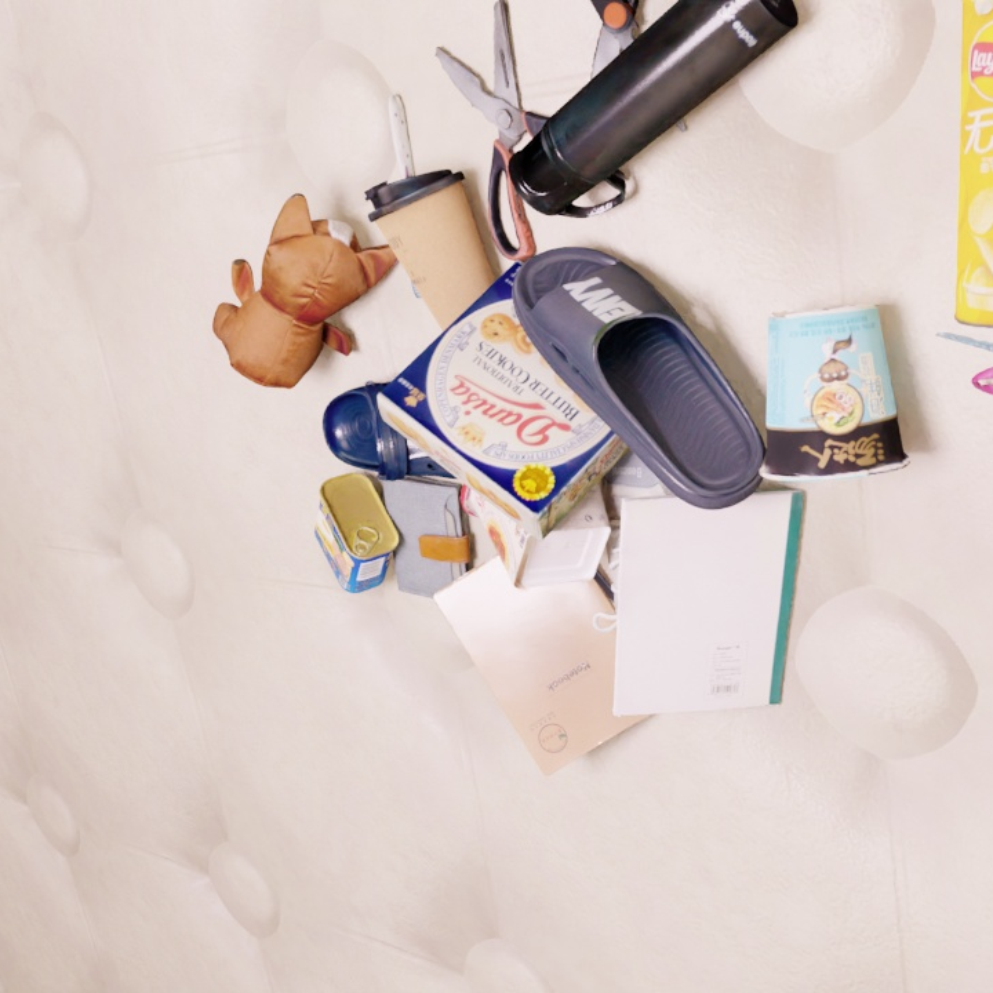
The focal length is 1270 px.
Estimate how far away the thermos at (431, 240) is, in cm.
112.7
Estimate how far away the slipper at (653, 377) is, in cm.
99.4
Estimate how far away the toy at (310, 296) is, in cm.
124.4
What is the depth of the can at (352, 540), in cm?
132.7
